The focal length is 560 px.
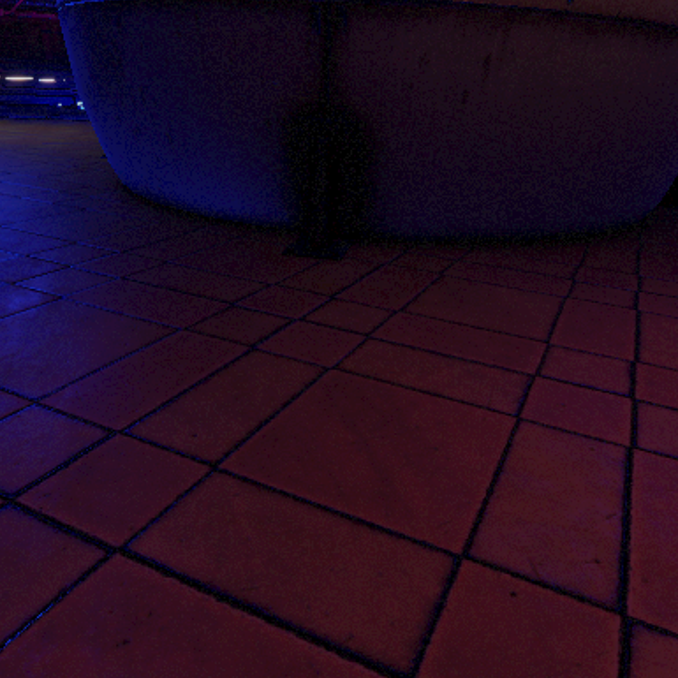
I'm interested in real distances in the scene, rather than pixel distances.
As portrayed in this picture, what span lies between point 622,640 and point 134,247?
408cm

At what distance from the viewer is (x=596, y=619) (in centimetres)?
142

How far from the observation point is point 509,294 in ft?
12.4

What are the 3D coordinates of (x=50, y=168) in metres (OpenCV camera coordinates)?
(-3.77, -2.21, 7.64)

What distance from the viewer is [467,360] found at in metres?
2.83

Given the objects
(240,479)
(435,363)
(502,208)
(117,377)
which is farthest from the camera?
(502,208)

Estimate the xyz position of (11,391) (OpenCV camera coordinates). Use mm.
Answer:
(-1352, 226, 2369)

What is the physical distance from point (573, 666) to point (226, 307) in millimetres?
2580

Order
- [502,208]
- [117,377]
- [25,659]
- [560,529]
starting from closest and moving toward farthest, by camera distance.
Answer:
[25,659], [560,529], [117,377], [502,208]

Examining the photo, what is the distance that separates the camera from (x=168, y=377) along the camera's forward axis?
2.53 m

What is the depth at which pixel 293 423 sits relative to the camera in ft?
7.31

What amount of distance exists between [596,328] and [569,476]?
1.59m

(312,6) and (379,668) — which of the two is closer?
(379,668)

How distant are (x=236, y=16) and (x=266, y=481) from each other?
3688 millimetres

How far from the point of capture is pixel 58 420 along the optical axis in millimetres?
2188

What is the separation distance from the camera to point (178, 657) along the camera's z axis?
1.29m

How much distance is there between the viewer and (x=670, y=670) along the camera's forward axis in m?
1.29

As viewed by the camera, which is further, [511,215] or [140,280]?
[511,215]

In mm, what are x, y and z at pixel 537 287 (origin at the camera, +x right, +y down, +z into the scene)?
(1407, -349, 3951)

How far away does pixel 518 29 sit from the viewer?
4056mm

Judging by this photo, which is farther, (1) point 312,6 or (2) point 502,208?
(2) point 502,208

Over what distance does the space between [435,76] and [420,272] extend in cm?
140

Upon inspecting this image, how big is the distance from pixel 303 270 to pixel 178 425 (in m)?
2.10
